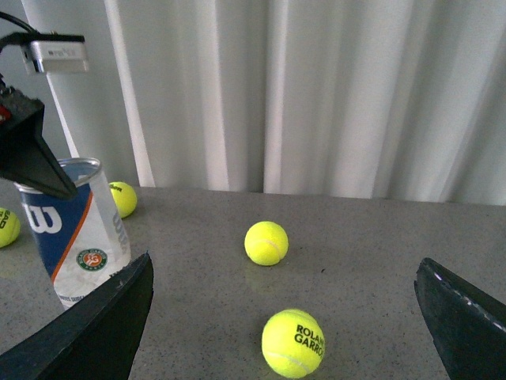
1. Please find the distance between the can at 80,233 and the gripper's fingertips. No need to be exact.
0.26 metres in a straight line.
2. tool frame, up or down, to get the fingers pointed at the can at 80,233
You'd move down.
